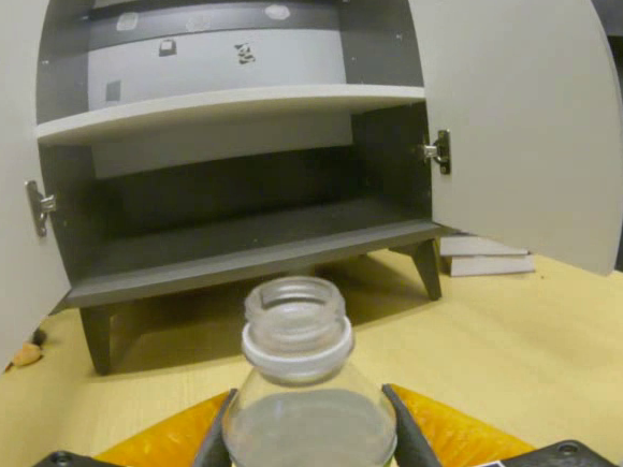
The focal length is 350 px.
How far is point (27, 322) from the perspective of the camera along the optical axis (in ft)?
0.649

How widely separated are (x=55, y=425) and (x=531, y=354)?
544 millimetres

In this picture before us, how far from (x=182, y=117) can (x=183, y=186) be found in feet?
0.682

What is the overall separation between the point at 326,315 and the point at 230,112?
36.5 centimetres

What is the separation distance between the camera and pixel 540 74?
8.61 inches

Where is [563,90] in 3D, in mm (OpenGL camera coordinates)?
(207, 136, -204)

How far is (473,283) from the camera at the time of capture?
482 millimetres

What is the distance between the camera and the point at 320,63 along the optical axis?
1.962 ft

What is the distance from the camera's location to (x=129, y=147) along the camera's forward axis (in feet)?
1.632

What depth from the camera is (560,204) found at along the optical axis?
23.8 centimetres

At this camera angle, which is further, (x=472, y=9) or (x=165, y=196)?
(x=165, y=196)

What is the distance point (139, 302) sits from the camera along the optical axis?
0.524m

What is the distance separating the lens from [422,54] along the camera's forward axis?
1.189ft

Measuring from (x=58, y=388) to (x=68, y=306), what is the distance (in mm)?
154

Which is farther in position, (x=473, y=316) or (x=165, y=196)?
(x=165, y=196)

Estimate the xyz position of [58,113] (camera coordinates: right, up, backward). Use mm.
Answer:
(-326, 179, -329)

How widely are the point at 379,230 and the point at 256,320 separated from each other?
0.324m

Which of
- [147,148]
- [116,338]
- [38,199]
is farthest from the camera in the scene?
[147,148]

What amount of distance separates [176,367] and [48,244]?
21.7 centimetres

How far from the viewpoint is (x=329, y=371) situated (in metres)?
0.094

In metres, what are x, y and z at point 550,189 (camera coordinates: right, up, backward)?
(0.208, 0.045, -0.246)

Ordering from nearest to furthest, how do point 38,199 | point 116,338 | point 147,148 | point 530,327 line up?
point 38,199 → point 530,327 → point 116,338 → point 147,148
